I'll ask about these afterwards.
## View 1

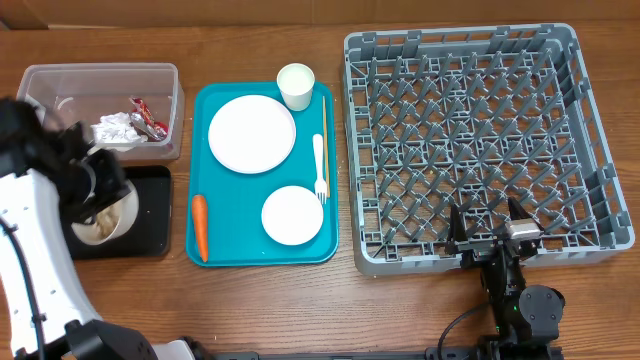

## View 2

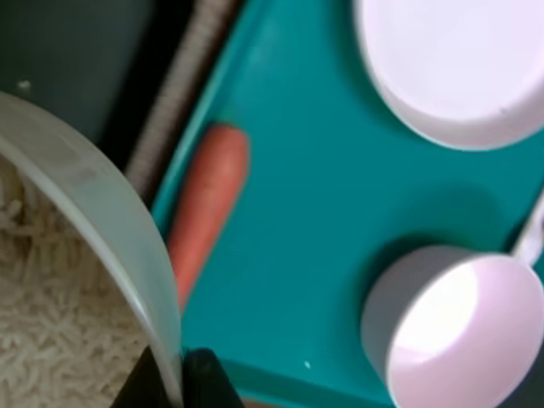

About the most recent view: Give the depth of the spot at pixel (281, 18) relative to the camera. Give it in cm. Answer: about 28.5 centimeters
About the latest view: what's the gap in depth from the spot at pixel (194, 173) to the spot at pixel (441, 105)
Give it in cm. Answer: about 7.5 centimeters
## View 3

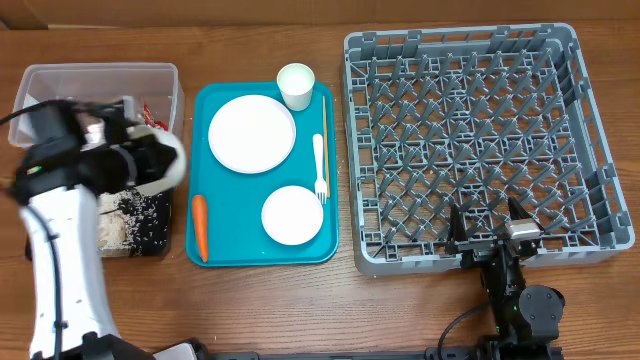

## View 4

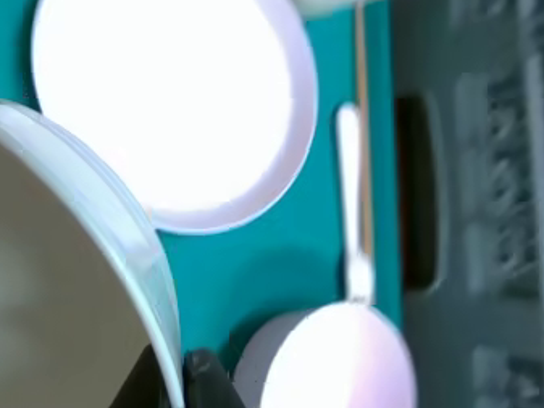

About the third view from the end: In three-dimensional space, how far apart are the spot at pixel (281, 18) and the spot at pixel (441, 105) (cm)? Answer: about 12.0 centimeters
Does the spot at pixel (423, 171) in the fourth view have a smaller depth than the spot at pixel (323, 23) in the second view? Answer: no
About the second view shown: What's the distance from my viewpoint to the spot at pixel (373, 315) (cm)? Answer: about 35.1 centimeters
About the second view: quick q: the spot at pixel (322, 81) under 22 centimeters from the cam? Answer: no
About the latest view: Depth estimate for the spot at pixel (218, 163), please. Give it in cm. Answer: about 32.5 centimeters
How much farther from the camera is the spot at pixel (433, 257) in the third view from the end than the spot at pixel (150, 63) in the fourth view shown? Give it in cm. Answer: 5.3 centimeters
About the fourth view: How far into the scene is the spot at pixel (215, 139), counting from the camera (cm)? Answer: about 32.5 centimeters
